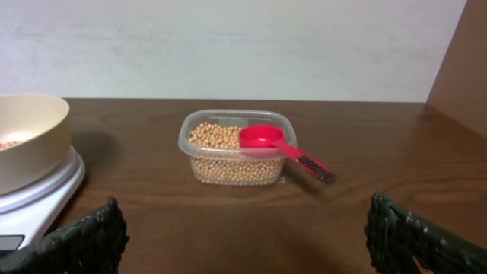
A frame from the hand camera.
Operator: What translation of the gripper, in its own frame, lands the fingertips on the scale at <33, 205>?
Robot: left: 23.5 centimetres / down: 11.4 centimetres / forward: 14.4 centimetres
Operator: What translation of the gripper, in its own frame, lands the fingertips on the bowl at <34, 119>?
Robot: left: 29.8 centimetres / down: 5.3 centimetres / forward: 25.4 centimetres
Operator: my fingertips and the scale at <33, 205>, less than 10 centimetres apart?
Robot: no
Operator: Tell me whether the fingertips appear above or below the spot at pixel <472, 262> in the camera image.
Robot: above
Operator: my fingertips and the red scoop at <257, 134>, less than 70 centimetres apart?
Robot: yes
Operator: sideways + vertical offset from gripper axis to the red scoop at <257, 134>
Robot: right: 2.3 centimetres / down: 8.0 centimetres
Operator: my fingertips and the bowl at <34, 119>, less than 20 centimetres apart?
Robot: no
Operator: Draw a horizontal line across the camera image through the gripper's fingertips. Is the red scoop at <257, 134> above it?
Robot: yes
